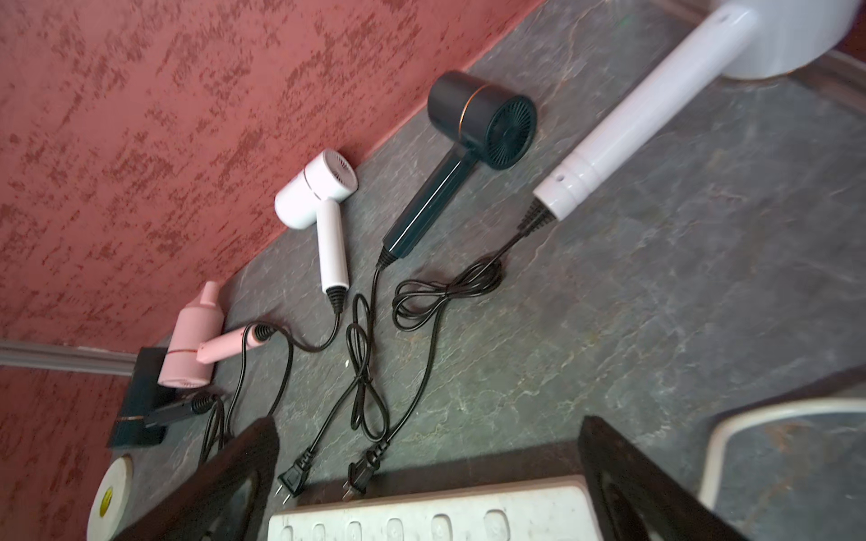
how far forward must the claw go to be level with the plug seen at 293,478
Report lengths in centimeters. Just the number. 13.0
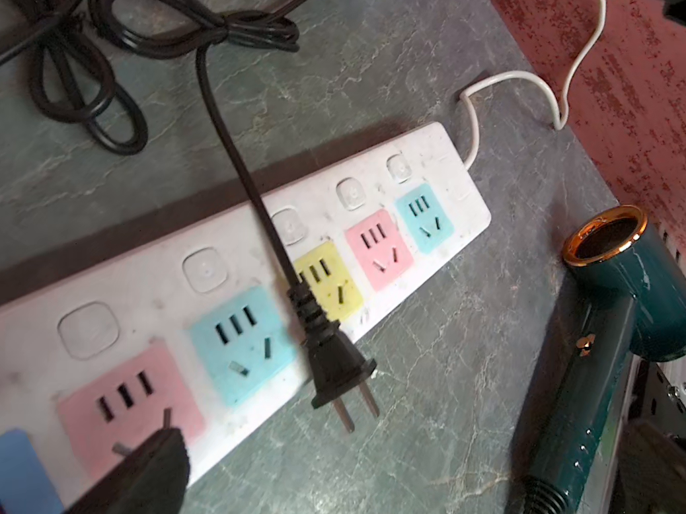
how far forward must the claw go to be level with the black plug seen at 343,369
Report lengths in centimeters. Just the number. 7.1
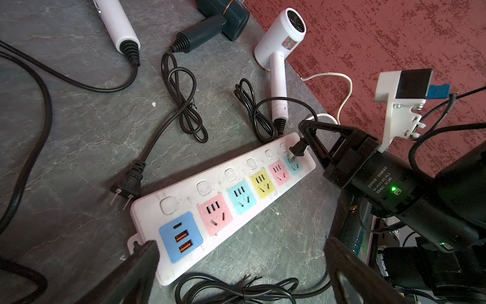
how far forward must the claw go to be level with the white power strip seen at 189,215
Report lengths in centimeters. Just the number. 7.2
